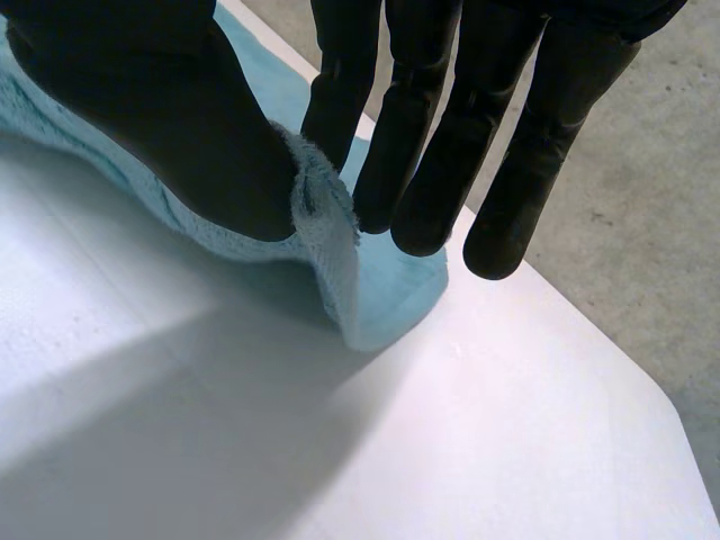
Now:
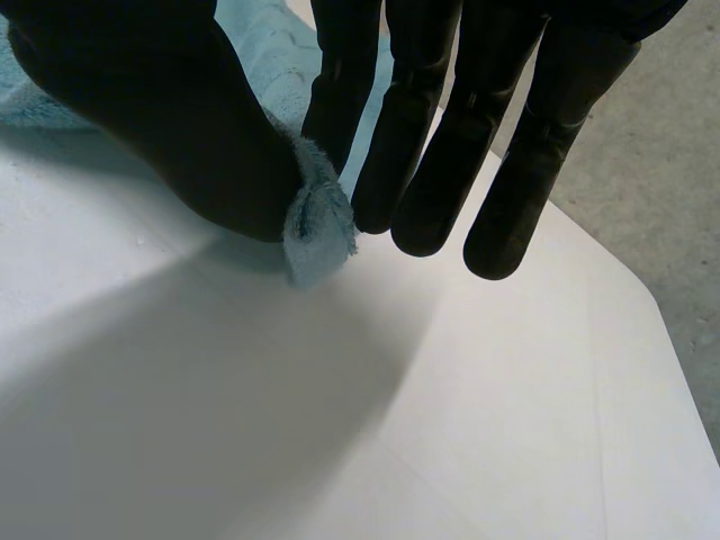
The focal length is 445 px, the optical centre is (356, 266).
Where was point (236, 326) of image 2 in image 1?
[271, 490]
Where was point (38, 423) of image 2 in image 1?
out of view
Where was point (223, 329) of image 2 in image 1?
[258, 494]
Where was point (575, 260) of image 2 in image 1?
[595, 371]
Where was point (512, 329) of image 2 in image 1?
[534, 465]
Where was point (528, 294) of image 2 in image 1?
[549, 419]
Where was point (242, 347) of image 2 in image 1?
[275, 514]
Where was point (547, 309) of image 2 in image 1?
[568, 437]
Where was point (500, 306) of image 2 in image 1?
[522, 438]
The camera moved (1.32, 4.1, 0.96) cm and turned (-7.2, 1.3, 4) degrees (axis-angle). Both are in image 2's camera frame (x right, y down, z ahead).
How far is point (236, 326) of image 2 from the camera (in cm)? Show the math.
Same point in image 1: (271, 490)
Lens distortion: small
With the camera's turn undone = (271, 490) rotated by (7.2, -1.3, -4) degrees = (278, 430)
Parallax in y = 430 - 326 = 104 px
Pixels from centre = 430 - 266 = 164 px
Depth = (focal length · move down - pixels from centre · move ahead) / parallax = (445 · 4.1 - 164 · 0.96) / 104 = (1824.5 - 157.44) / 104 = 1667.06 / 104 = 16.0 cm
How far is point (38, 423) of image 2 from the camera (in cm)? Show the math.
Same point in image 1: out of view, so can't triangulate
Estimated depth ≈ 10.5 cm
